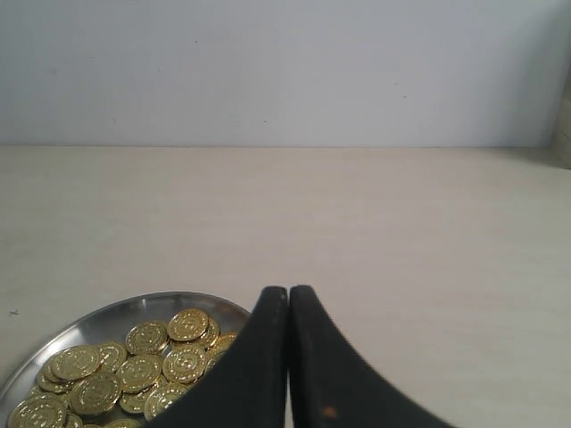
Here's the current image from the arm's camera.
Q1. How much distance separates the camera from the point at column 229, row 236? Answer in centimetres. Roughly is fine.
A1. Around 50 centimetres.

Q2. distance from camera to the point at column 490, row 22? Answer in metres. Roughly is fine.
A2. That's 0.58 metres.

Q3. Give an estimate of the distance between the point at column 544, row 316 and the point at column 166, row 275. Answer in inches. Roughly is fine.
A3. About 14 inches apart.

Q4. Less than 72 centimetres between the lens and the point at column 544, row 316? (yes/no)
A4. Yes

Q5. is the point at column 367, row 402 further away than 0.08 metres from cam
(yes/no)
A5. No

